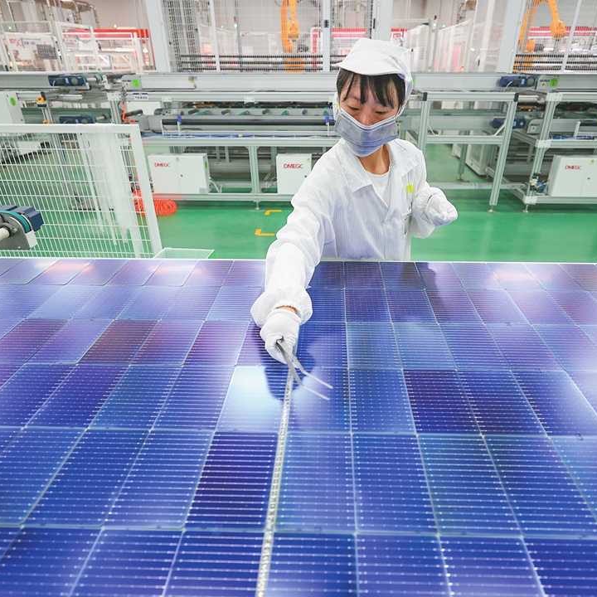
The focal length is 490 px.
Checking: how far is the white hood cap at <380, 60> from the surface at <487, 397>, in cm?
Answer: 87 cm
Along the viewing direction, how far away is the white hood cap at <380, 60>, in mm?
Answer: 1255 mm
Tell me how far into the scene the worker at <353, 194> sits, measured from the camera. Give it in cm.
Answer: 146 cm
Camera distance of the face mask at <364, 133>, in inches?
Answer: 52 in
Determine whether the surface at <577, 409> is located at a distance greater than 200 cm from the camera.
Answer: no
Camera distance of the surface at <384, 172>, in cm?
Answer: 151 cm
